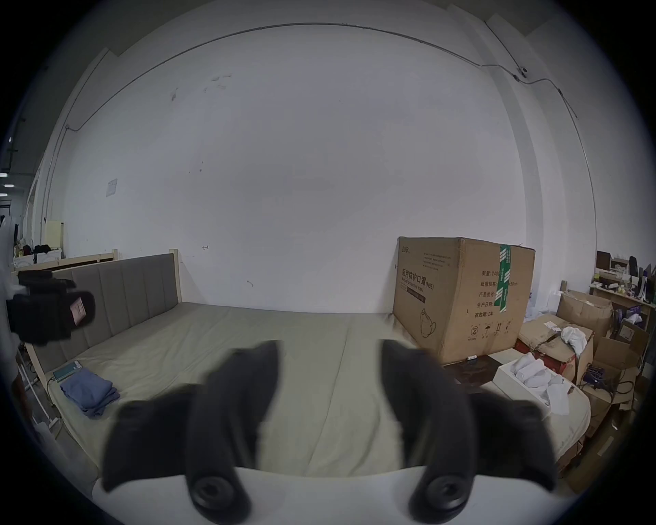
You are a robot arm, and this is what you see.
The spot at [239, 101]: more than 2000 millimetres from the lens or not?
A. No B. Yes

A

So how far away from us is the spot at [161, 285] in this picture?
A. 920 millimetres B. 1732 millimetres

A

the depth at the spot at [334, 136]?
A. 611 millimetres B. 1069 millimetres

B

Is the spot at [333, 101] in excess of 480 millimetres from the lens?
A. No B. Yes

B

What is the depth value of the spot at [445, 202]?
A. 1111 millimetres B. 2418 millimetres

A

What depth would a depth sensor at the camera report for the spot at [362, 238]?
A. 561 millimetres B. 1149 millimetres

B

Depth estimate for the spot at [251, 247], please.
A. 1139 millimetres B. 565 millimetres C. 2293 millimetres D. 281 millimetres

A

